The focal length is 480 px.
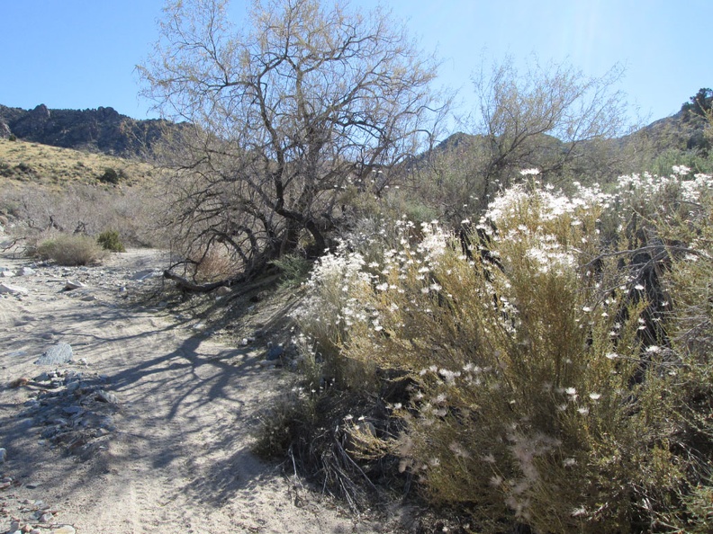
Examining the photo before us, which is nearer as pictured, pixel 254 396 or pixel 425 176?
pixel 254 396

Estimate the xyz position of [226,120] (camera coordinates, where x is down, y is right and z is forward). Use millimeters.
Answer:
(-2806, -2480, 9164)

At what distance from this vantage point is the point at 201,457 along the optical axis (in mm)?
4023

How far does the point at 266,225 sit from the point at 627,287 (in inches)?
323

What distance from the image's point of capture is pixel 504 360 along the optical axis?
2.72m

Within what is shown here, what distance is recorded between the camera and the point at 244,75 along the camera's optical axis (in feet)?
30.2

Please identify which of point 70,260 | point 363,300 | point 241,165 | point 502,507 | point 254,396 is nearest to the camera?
point 502,507

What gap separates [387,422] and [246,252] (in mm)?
8198

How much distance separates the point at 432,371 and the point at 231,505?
70.4 inches

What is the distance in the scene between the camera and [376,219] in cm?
860

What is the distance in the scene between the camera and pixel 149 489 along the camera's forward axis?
11.4 ft

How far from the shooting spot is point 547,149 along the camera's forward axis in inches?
375

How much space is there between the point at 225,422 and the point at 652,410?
3684 mm

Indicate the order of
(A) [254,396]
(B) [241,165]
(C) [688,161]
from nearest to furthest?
(A) [254,396]
(C) [688,161]
(B) [241,165]

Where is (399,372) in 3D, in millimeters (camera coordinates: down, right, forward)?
(1019, 412, 4629)

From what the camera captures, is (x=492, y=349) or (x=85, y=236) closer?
(x=492, y=349)

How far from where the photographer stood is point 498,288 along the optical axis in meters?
2.90

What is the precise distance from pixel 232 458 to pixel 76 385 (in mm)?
2118

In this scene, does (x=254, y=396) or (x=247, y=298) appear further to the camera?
(x=247, y=298)

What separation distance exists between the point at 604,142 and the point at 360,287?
27.1 ft

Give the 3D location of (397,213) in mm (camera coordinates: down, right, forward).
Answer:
(-932, 712, 8359)

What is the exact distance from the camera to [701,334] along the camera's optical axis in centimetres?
249

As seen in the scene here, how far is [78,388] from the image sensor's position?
488 centimetres
